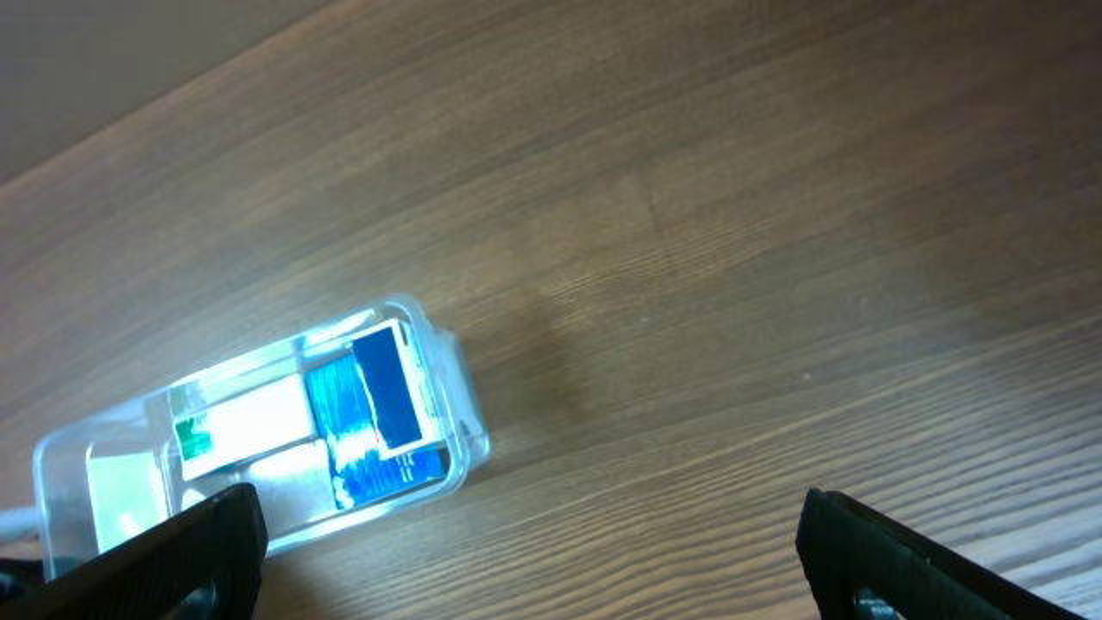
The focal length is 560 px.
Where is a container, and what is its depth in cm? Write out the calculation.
Pixel: (334, 419)
Edges: (40, 527), (468, 377)
Size in pixels = sqrt((468 - 40)^2 + (527 - 377)^2) = 454 px
Actual size ≈ 31.4 cm
Depth = focal length * actual size / size in pixels = 560 * 31.4 / 454 = 38.7 cm
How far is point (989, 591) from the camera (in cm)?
6.0
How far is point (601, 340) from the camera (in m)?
0.43
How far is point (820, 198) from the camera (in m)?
0.41
